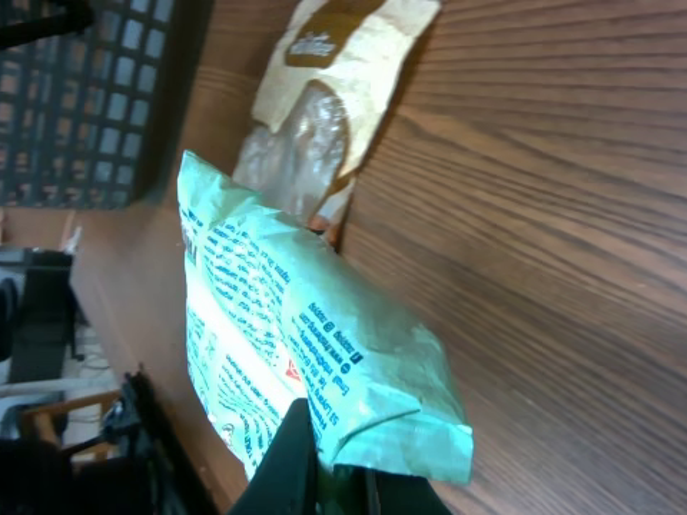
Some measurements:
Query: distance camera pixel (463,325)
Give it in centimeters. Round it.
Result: Around 24 cm
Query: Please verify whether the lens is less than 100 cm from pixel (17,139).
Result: Yes
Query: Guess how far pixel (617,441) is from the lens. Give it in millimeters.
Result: Around 185 mm
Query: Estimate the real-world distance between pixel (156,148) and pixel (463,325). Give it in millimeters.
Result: Around 437 mm
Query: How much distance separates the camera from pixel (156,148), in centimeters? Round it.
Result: Around 54 cm
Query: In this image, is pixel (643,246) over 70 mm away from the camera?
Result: Yes
